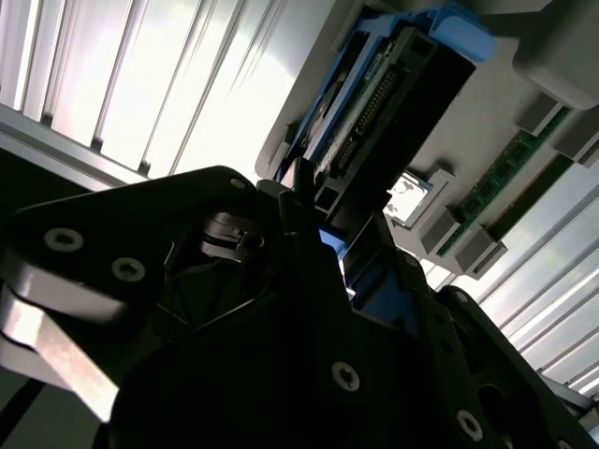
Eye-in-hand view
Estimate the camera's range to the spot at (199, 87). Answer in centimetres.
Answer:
about 26.3 centimetres
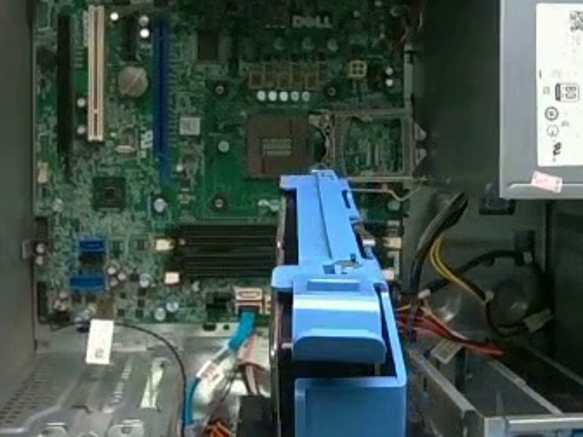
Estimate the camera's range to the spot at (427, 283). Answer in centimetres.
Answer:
about 48.4 centimetres
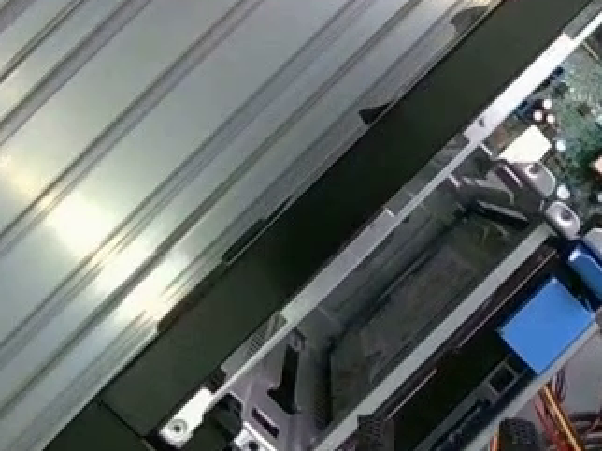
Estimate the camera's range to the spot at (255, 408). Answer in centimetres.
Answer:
about 25.3 centimetres
